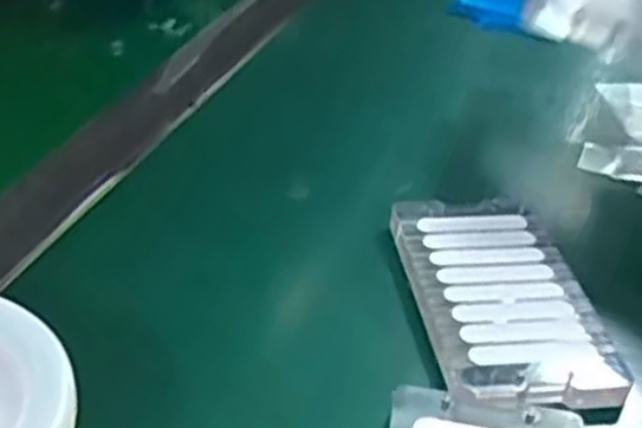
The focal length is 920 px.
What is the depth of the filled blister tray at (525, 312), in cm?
39.5
